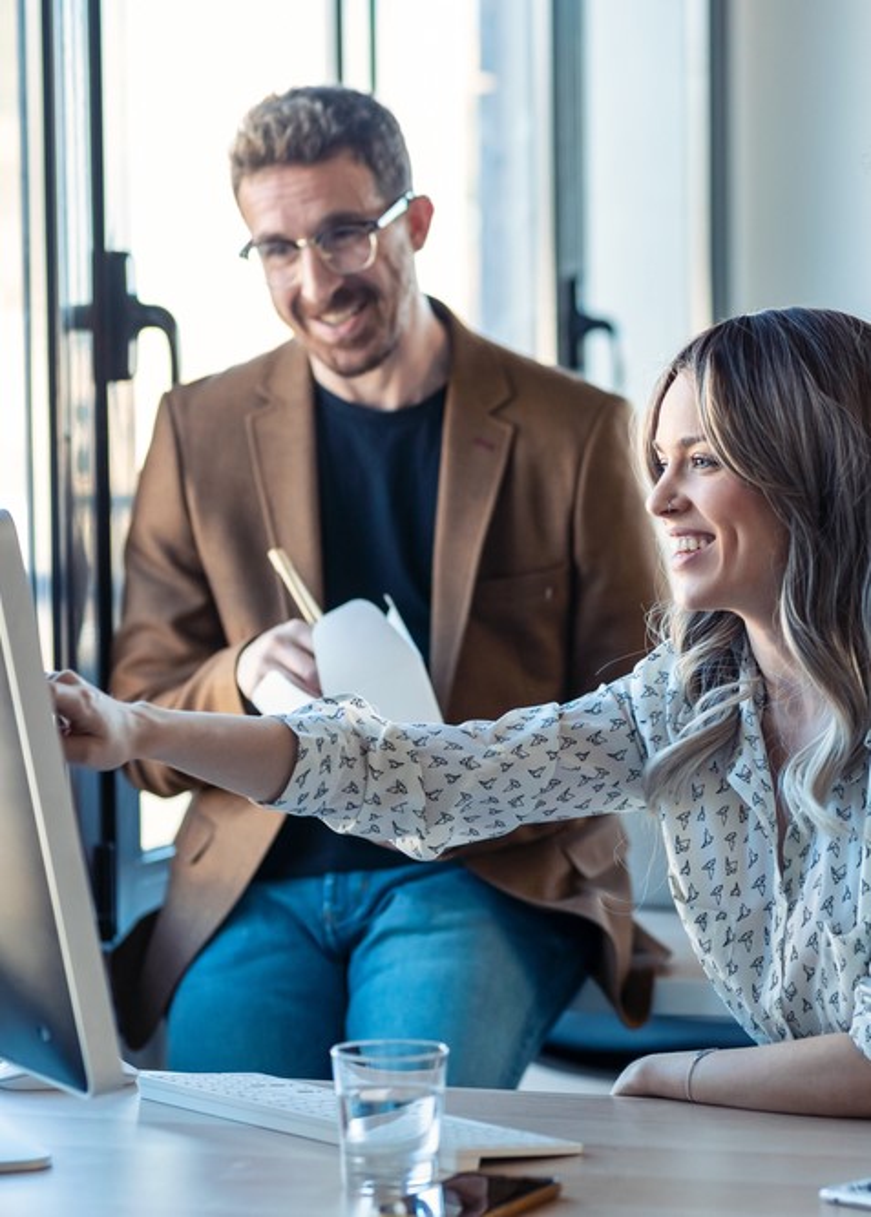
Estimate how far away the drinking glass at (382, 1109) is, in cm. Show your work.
Edges: (390, 1039), (390, 1195)
Physical span ≈ 8.3 cm
Apparent span = 1195 - 1039 = 156 px
Focal length ≈ 3220 px
Depth = focal length * physical span / apparent span = 3220 * 8.3 / 156 = 171.3 cm
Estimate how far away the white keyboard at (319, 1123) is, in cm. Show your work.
Edges: (147, 1072), (524, 1159)
Physical span ≈ 22.3 cm
Apparent span = sqrt((524 - 147)^2 + (1159 - 1072)^2) = 387 px
Depth = focal length * physical span / apparent span = 3220 * 22.3 / 387 = 185.5 cm
